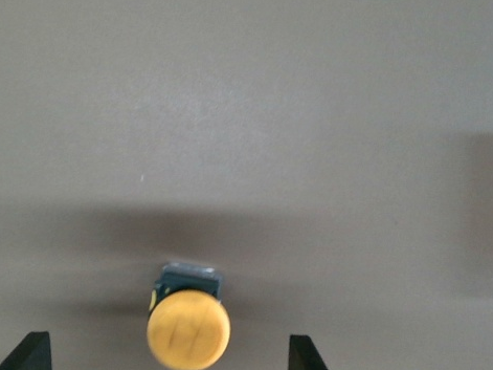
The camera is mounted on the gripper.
Distance, please: fingertips to the yellow cap. A rough figure will do.
Answer:
about 3cm
